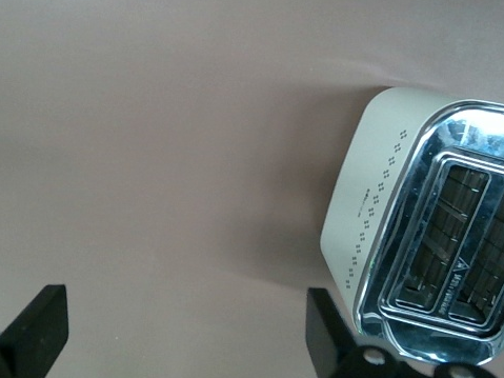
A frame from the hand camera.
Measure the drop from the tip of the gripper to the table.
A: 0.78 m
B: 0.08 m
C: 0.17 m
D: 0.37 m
D

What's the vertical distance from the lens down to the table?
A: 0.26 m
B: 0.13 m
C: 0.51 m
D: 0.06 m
C

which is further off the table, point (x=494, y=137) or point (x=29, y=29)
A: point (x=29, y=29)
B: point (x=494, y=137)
B

